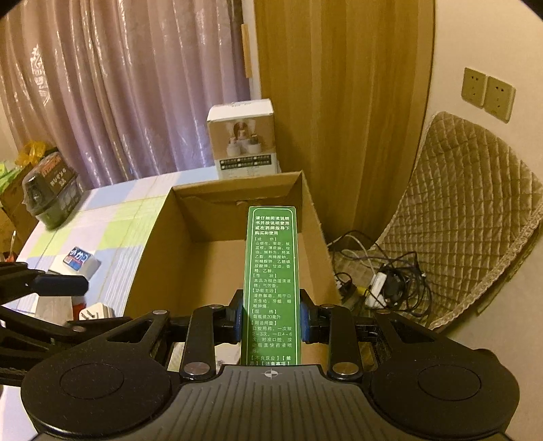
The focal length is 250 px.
Tell me the distance from the viewpoint to pixel [93, 259]. (Unit: inches)

around 17.0 in

What's the spatial distance between pixel [242, 177] and pixel [267, 203]? (Unit: inches)

around 2.4 in

Tell me the distance between pixel [191, 252] and pixel [219, 166]. (Unit: inches)

around 7.8 in

Range to pixel [269, 287]? (Unit: inches)

around 4.6 in

Estimate the distance from the camera to pixel [191, 252]. (Unit: inches)

around 17.7 in

Between pixel [392, 352] and pixel [93, 259], how far is it? (Unit: inches)

around 21.4 in

